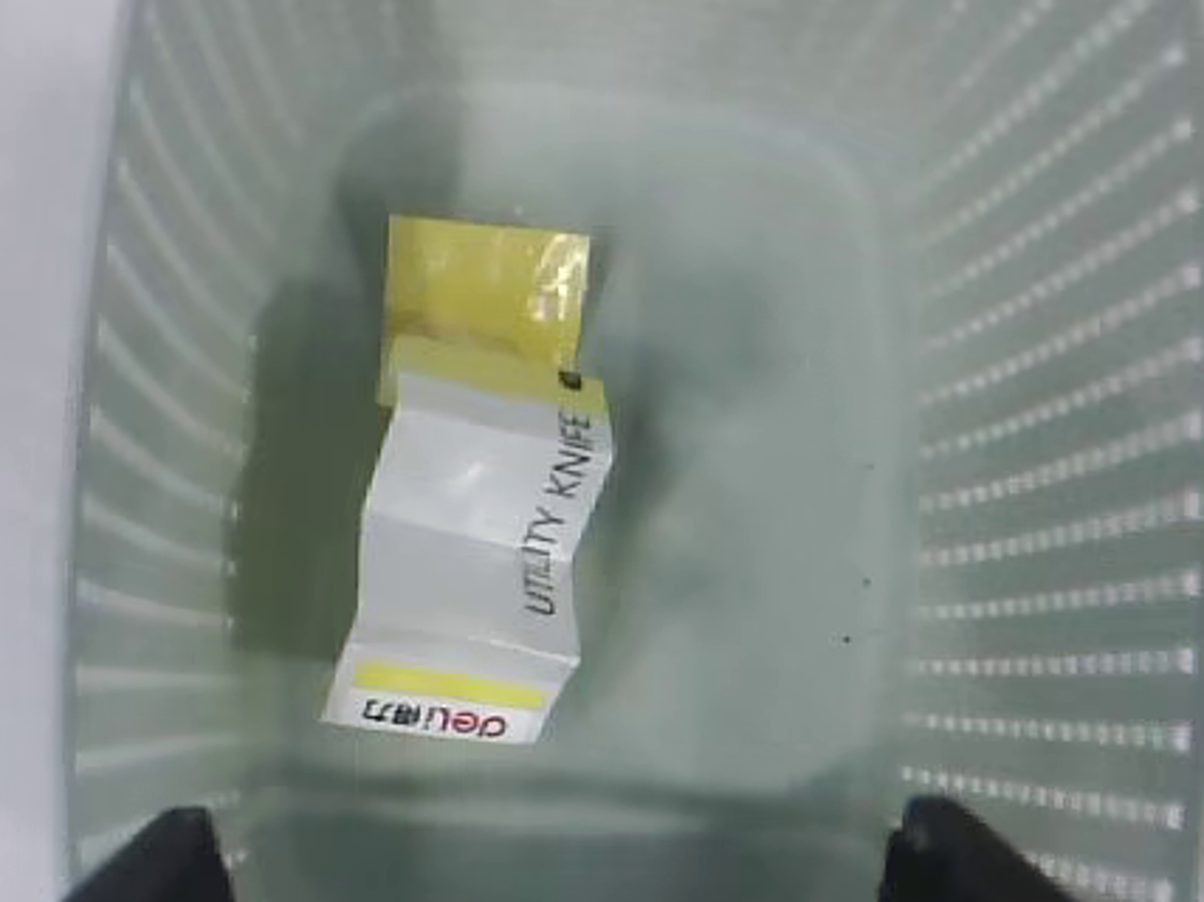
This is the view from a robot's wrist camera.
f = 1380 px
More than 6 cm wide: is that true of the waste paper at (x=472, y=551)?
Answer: no
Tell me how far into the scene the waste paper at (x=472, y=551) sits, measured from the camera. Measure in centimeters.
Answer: It's about 22.8 cm away.
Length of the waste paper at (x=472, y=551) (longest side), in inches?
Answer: I'd put the waste paper at (x=472, y=551) at 3.7 in.
